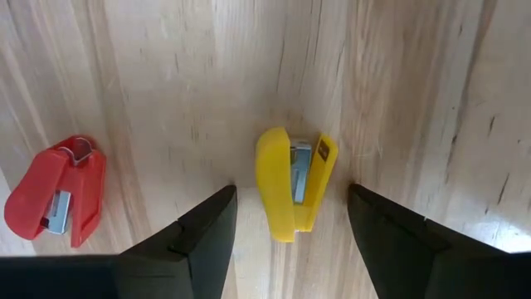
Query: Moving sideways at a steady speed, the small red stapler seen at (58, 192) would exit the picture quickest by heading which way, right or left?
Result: Left
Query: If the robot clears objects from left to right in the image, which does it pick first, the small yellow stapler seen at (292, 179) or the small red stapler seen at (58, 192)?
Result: The small red stapler
